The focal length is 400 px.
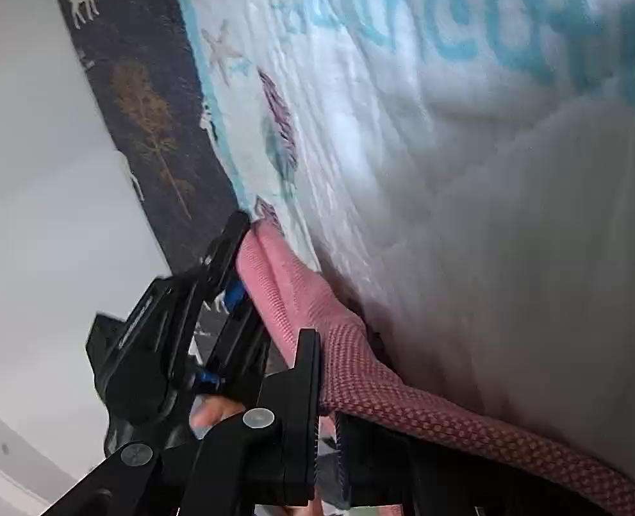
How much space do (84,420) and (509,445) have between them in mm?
2011

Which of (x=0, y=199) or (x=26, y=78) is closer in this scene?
(x=26, y=78)

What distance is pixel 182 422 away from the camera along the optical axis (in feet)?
0.70

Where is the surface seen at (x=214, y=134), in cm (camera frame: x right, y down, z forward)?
(-19.3, -22.7, 69.4)

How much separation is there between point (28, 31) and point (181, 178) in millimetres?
689

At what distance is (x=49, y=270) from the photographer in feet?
3.79

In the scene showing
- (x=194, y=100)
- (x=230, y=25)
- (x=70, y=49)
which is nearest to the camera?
(x=230, y=25)

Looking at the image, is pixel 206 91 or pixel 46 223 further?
pixel 46 223

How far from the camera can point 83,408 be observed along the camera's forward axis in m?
1.50

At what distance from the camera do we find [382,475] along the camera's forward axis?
0.230 ft

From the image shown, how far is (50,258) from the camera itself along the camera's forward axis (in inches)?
44.73

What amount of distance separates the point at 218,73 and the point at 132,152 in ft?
1.74

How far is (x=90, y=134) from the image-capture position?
981mm

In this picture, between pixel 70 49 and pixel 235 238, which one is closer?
pixel 235 238

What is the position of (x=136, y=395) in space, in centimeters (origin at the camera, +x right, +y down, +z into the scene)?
(-10.5, 8.1, 20.3)

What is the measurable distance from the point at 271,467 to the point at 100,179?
3.983 feet

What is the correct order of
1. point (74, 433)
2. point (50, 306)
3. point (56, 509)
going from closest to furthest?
point (56, 509) → point (50, 306) → point (74, 433)

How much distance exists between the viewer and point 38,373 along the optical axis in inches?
52.88

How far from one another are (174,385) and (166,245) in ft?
3.42

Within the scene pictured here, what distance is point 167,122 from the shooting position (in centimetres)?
79.5

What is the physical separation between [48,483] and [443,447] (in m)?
2.60

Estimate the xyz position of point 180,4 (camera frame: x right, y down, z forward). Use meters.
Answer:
(-0.238, -0.426, 0.542)

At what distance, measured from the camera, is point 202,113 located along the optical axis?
2.262ft
